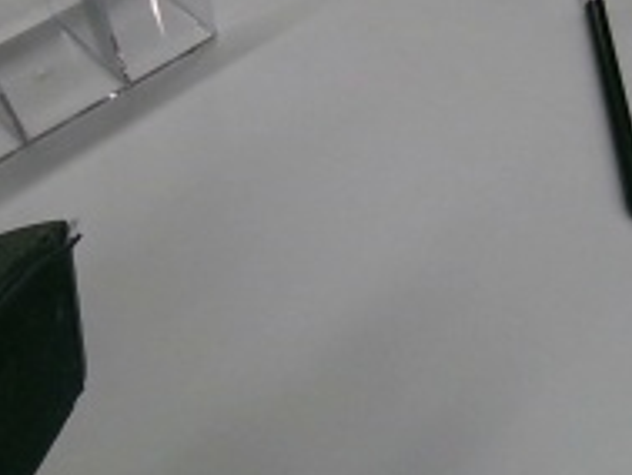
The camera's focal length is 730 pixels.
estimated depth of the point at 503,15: 28 centimetres
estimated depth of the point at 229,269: 22 centimetres
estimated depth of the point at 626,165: 23 centimetres
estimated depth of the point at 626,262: 21 centimetres
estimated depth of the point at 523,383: 20 centimetres
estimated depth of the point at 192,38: 27 centimetres
